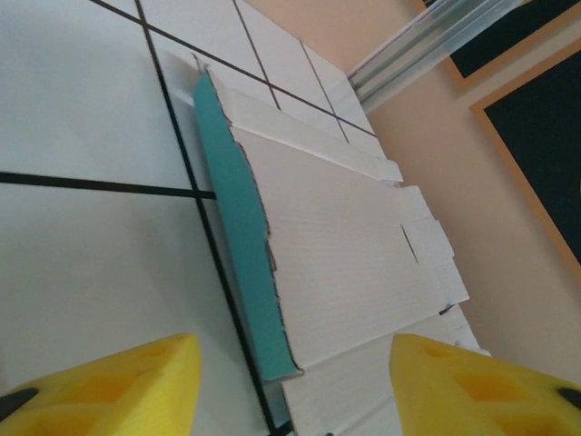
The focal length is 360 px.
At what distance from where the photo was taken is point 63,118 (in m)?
0.124

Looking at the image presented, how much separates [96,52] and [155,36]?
46mm

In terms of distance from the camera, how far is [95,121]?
134mm

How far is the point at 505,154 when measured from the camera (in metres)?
0.379

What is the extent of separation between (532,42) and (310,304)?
1.254 feet

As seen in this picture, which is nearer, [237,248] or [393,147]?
[237,248]

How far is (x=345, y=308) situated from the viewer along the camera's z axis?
0.664 feet

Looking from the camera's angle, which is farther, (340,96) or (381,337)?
(340,96)

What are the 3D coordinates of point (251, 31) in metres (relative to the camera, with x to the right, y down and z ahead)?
(-0.030, -0.151, 0.285)

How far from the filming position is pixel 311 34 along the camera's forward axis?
1.202 feet

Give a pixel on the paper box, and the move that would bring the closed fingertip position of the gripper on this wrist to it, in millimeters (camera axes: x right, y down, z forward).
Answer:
(354, 245), offset (44, -17, 153)

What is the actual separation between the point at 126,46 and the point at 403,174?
34.7cm

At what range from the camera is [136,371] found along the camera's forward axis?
0.071 meters

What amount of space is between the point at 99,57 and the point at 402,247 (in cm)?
26.2

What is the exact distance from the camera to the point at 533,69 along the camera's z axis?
369 millimetres

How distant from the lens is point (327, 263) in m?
0.210

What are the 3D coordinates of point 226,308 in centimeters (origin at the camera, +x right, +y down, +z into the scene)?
(-2.4, 3.4, 13.9)

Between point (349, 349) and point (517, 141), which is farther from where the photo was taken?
point (517, 141)
